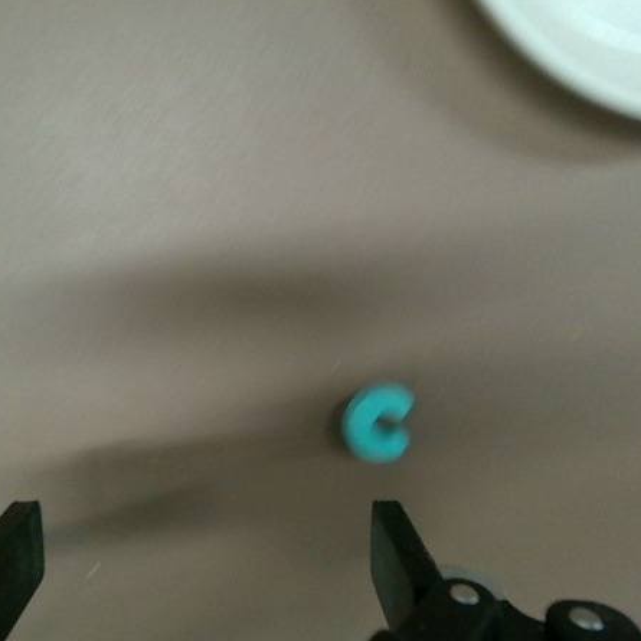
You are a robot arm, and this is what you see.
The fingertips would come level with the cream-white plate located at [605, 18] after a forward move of 4cm.
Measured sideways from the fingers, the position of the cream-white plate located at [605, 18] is 13cm right.
